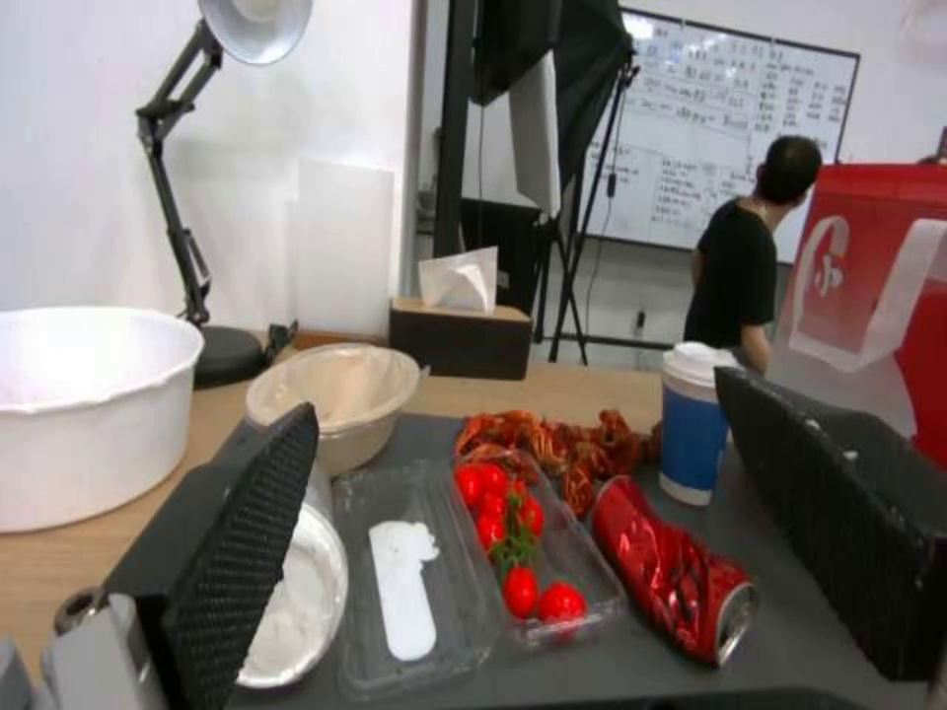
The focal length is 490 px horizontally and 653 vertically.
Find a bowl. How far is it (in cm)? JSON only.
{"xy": [356, 386], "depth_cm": 56.7}
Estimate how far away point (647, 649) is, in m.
0.365
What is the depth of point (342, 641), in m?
0.326
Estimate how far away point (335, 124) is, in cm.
77.4
